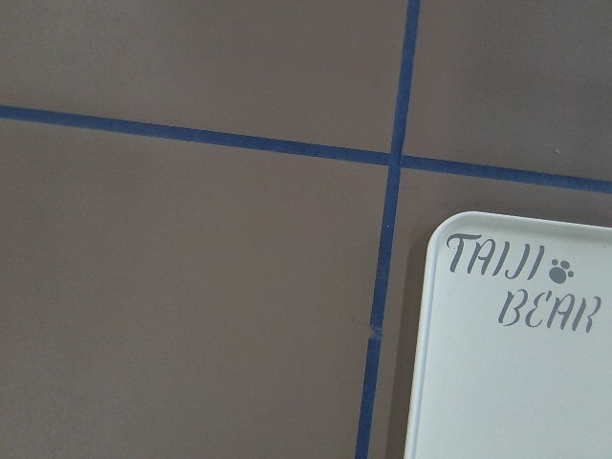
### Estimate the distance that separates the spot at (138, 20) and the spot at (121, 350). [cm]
25.6 centimeters

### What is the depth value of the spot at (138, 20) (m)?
0.346 meters

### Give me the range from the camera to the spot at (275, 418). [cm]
34.6 centimeters

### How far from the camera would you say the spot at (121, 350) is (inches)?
13.5 inches

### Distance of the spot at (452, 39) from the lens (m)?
0.352 meters

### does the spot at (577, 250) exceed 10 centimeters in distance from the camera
yes

